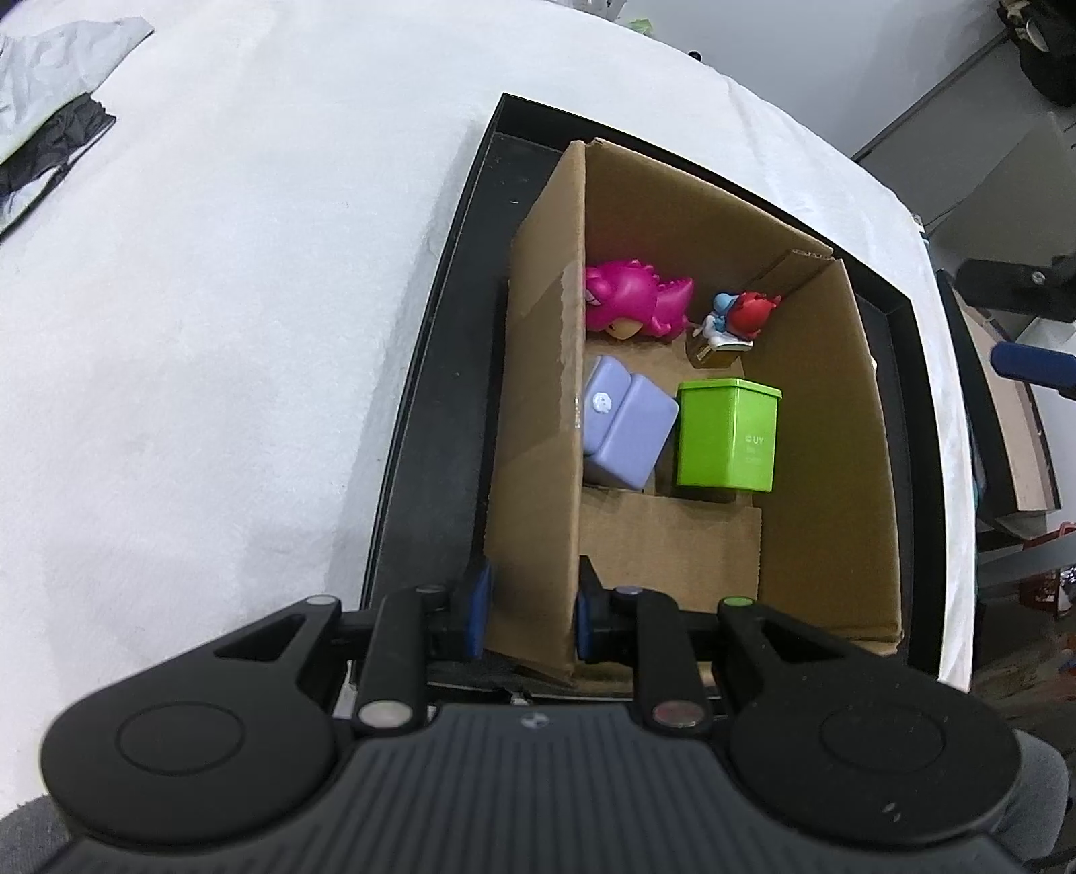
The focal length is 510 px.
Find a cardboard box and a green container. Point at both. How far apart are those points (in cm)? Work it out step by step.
Cardboard box: pixel (828, 438), depth ≈ 21.3 cm
Green container: pixel (729, 438), depth ≈ 21.0 cm
Gap in the image plane ≈ 5.5 cm
Depth gap = 21.3 - 21.0 = 0.3 cm
Distance = √(gap in the image plane² + depth gap²) = √(5.5² + 0.3²) = 5.5 cm
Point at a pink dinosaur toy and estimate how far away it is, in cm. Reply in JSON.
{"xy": [632, 306], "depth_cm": 23.1}
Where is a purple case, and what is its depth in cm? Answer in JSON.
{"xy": [625, 430], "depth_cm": 20.0}
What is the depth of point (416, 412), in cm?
22.7
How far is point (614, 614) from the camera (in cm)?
10.5
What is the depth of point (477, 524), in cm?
22.3
